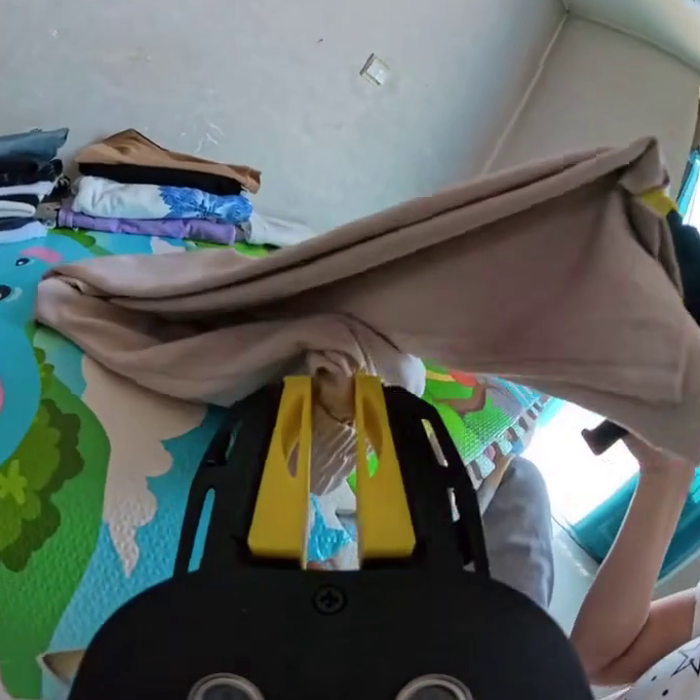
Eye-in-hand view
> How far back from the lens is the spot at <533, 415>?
about 21.6 in
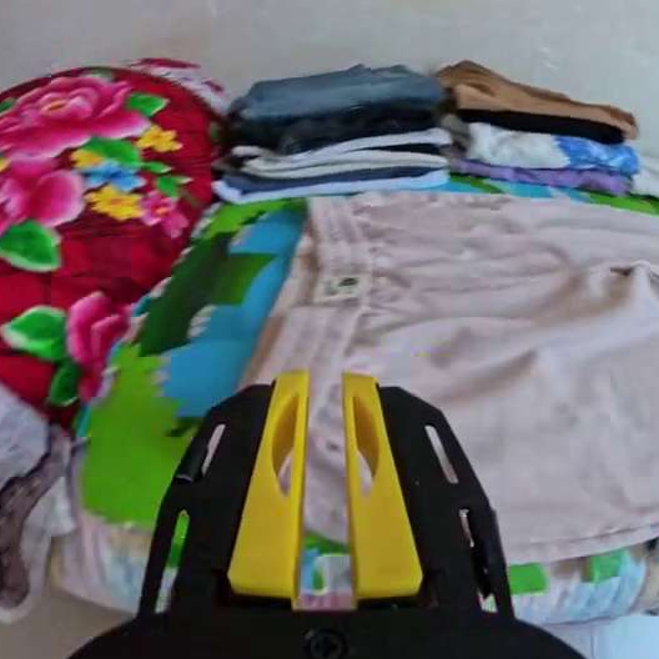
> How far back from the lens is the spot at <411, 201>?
about 21.3 in
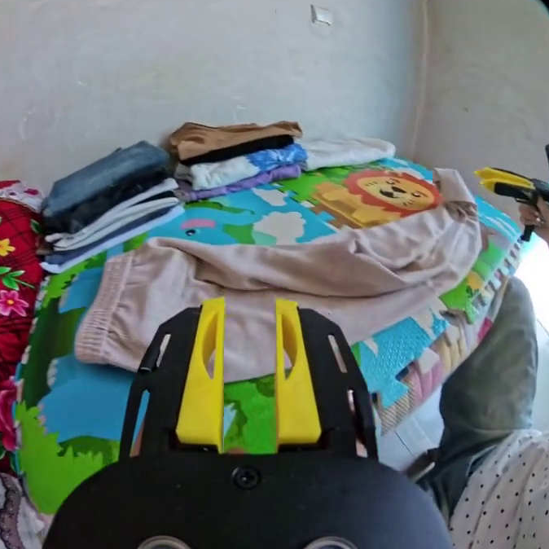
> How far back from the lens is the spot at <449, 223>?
about 21.0 in
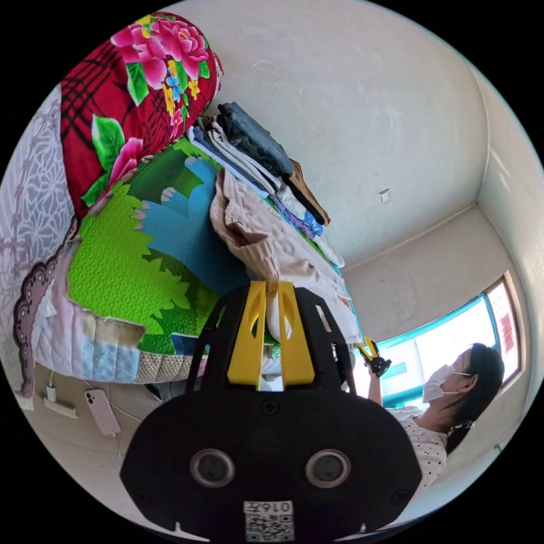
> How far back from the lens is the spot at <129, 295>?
about 5.7 in
